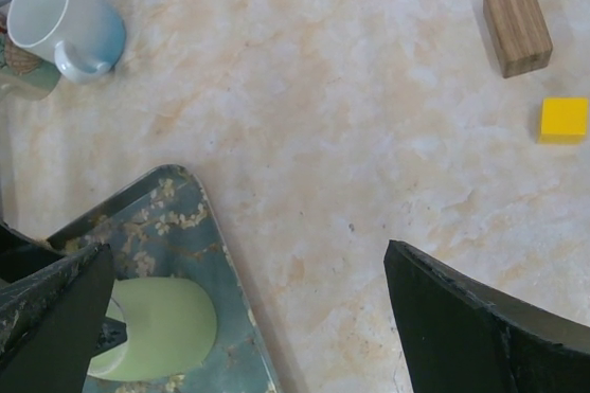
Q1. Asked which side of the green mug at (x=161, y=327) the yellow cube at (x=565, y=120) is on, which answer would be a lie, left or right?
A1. Left

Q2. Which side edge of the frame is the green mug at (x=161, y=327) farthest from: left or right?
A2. Right

